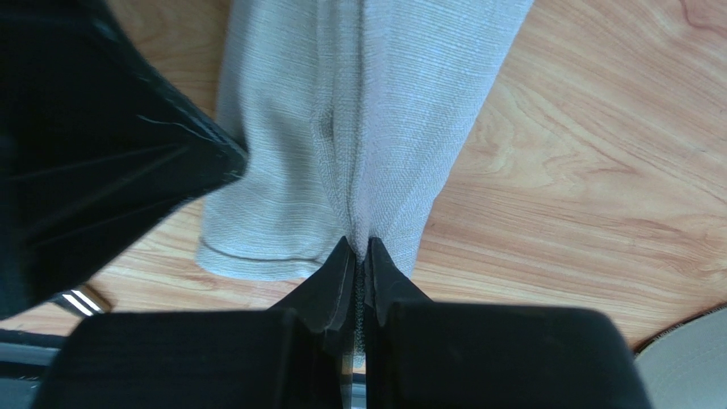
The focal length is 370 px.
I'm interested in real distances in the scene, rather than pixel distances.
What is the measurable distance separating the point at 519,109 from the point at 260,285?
0.493 feet

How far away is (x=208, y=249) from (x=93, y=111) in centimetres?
9.9

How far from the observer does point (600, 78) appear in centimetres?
15.3

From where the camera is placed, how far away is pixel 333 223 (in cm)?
16.6

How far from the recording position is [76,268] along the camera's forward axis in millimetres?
89

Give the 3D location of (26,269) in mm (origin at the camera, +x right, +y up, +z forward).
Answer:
(-70, -14, 77)

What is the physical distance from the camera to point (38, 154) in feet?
0.245

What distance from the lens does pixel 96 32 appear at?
6.2cm

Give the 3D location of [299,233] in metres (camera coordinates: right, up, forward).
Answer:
(-0.027, -0.013, 0.164)

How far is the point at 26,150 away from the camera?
0.072m

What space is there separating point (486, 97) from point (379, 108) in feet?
0.163

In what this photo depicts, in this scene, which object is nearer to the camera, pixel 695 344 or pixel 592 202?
pixel 592 202

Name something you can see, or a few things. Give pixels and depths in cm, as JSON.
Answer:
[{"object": "napkin", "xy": [359, 112], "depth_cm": 12.7}]

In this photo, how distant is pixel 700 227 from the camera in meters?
0.212

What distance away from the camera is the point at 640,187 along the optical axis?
7.47 inches

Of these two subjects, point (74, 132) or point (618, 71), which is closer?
point (74, 132)

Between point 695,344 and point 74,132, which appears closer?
point 74,132

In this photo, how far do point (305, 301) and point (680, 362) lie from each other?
0.319 m
